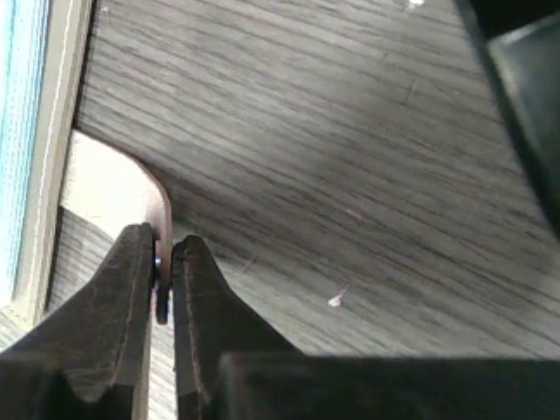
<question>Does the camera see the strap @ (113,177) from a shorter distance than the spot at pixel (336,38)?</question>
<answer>Nope</answer>
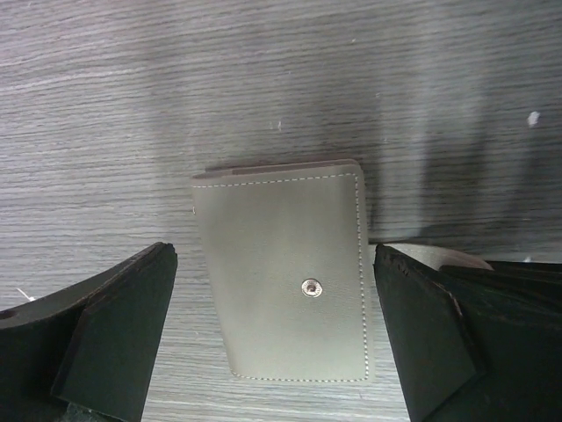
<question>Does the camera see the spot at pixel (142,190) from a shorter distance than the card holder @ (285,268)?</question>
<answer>Nope</answer>
